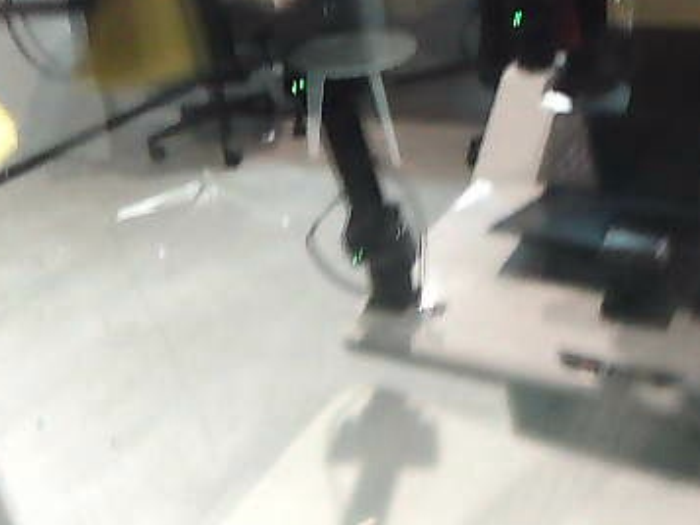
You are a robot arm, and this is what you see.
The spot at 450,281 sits 121 cm from the camera.
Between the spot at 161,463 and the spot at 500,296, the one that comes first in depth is the spot at 500,296.
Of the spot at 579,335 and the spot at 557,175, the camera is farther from the spot at 557,175.
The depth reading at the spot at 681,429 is 93 cm.
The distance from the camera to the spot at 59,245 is 325 cm.
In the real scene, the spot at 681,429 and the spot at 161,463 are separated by 147 cm, point to point.
